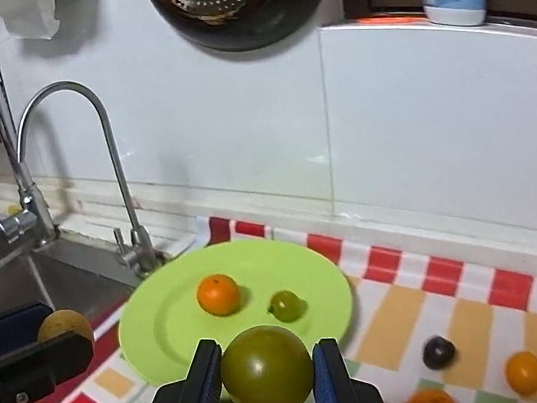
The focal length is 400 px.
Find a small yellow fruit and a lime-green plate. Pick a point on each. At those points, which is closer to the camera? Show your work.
Small yellow fruit: pixel (59, 322), depth ≈ 14.8 cm
Lime-green plate: pixel (162, 325), depth ≈ 36.8 cm
Comparison: 14.8 < 36.8
Closer to the camera: small yellow fruit
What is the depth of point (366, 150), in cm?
37.8
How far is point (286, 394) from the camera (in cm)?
10.9
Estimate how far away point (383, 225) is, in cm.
40.4
